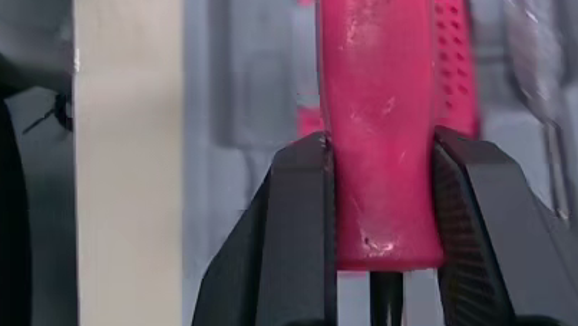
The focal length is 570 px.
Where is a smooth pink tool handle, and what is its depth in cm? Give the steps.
Pixel: (375, 5)
Opposite edges: (321, 34), (432, 29)
Apparent size = √((432 − 321)² + (34 − 29)²) = 111 px
Physical size ≈ 1.9 cm
Depth = focal length × physical size ÷ apparent size = 570 × 1.9 ÷ 111 = 9.8 cm
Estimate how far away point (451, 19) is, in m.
0.16
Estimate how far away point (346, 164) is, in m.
0.09
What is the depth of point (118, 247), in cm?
17.5
